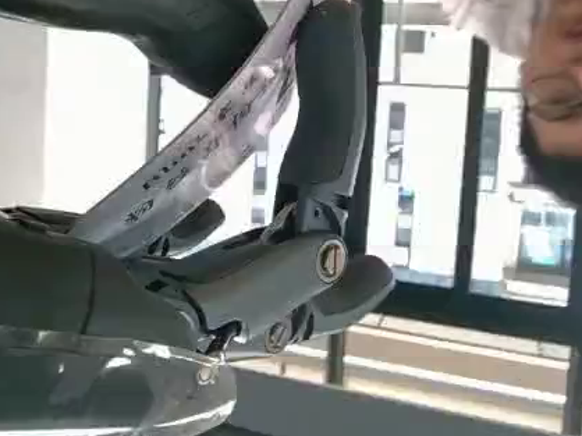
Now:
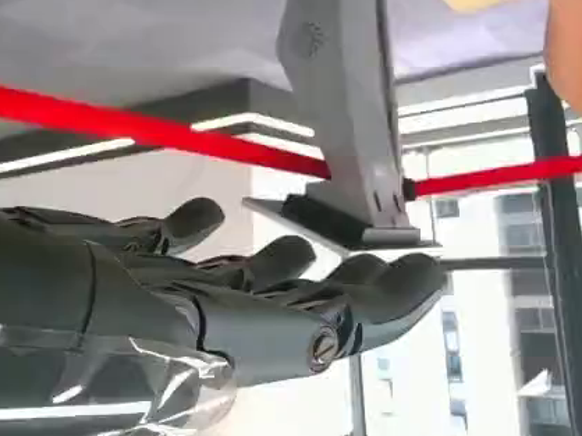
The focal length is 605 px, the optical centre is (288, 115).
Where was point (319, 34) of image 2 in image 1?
out of view
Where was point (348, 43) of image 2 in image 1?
out of view
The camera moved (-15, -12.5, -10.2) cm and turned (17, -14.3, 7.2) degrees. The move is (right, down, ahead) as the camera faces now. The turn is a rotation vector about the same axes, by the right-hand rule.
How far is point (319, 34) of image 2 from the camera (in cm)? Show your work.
Same point in image 1: out of view, so can't triangulate
Depth: about 150.0 cm
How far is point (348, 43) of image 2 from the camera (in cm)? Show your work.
Same point in image 1: out of view, so can't triangulate
Depth: about 148.1 cm
